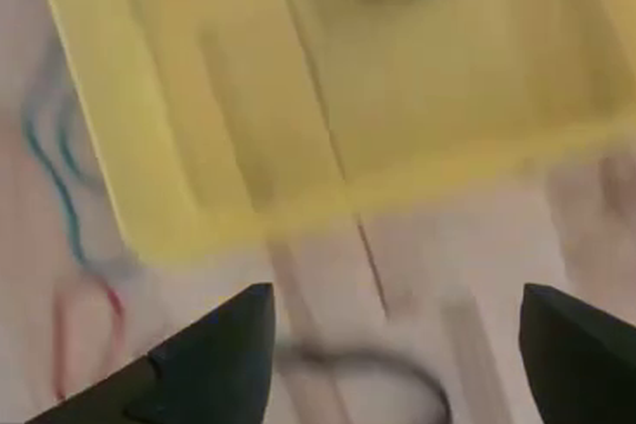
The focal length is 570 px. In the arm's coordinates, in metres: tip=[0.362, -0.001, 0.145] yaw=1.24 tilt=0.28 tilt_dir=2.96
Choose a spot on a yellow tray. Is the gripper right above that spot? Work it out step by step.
Yellow tray: pixel (300, 99)
Going straight down, the gripper lands at: (392, 230)
Error right in the image ≈ -0.042 m
Error up in the image ≈ 0.060 m
Image right, in the arm's axes = (cos(yaw), sin(yaw)) = (cos(1.24), sin(1.24)) = (0.325, 0.946)
Image up, in the arm's axes = (-sin(yaw), cos(yaw)) = (-0.946, 0.325)
Move = error right · image right + error up · image up = -0.042 · (0.325, 0.946) + 0.060 · (-0.946, 0.325) = (-0.070, -0.020) m
New position = tip + move = (0.362, -0.001) + (-0.070, -0.020) = (0.292, -0.021) m
Length of the move = √((-0.070)² + (-0.020)²) = 0.073 m
Lined up (within 0.02 m)? 0.073 ≥ 0.02, so no
